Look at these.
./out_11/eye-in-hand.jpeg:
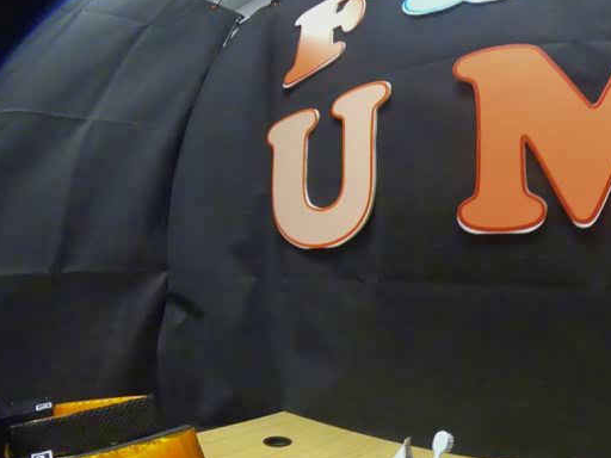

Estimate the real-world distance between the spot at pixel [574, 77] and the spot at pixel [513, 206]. Looks like 8.7 in.
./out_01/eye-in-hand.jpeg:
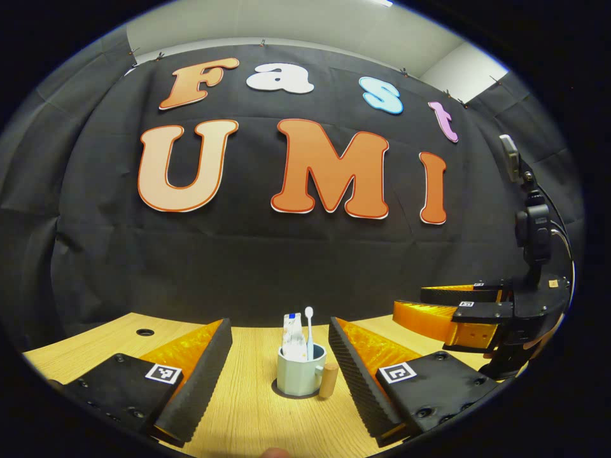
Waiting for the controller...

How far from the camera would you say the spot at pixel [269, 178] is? Its depth is about 21.2 in.
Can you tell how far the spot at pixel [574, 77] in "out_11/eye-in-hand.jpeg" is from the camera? The camera is 14.9 in from the spot at pixel [574, 77] in "out_11/eye-in-hand.jpeg".
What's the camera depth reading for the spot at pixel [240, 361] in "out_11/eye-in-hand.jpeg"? That's 32.3 in.
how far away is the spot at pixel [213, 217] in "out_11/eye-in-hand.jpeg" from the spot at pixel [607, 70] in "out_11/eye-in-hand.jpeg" My estimate is 32.5 in.
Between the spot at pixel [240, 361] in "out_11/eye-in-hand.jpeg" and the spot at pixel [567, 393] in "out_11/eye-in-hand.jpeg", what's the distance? Best guess: 26.6 in.
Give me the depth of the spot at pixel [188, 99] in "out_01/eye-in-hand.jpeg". Close to 18.2 in.
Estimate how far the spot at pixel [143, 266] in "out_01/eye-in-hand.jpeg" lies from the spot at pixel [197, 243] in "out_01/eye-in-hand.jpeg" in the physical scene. That's roughly 8.3 in.
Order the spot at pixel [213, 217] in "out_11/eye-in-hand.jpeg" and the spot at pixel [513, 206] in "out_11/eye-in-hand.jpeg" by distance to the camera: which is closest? The spot at pixel [513, 206] in "out_11/eye-in-hand.jpeg" sits closer.
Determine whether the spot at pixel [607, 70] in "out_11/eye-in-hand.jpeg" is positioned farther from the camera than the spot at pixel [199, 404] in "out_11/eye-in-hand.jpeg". no
